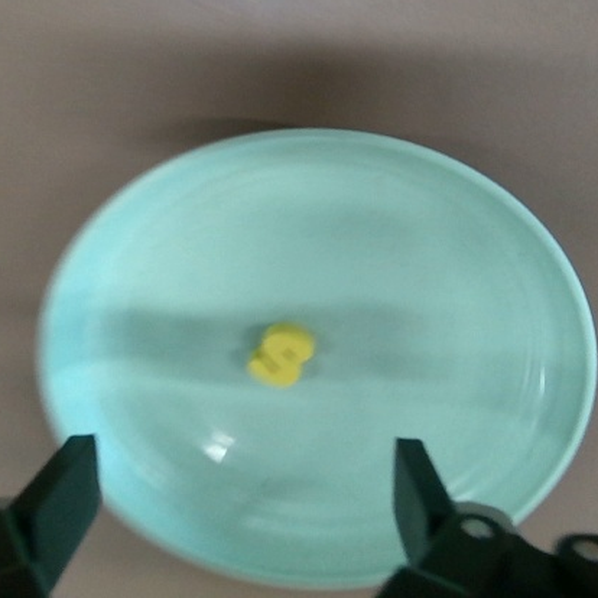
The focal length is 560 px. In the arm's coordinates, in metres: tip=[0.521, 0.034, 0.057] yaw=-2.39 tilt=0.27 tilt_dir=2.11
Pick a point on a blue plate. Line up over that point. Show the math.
Blue plate: at (444, 308)
Where the gripper would land: (266, 355)
Offset right in the picture ~ 0.067 m
Offset up in the picture ~ 0.018 m
Picture right, in the arm's axes = (cos(yaw), sin(yaw)) = (cos(-2.39), sin(-2.39)) = (-0.731, -0.683)
Picture up, in the arm's axes = (-sin(yaw), cos(yaw)) = (0.683, -0.731)
Move = offset right * picture right + offset up * picture up = 0.067 * (-0.731, -0.683) + 0.018 * (0.683, -0.731) = (-0.037, -0.059) m
Goal = tip + move = (0.521, 0.034) + (-0.037, -0.059) = (0.484, -0.025) m
Distance to move = sqrt((-0.037)**2 + (-0.059)**2) = 0.070 m
Lined up already (within 0.02 m)? 0.070 >= 0.02, so no
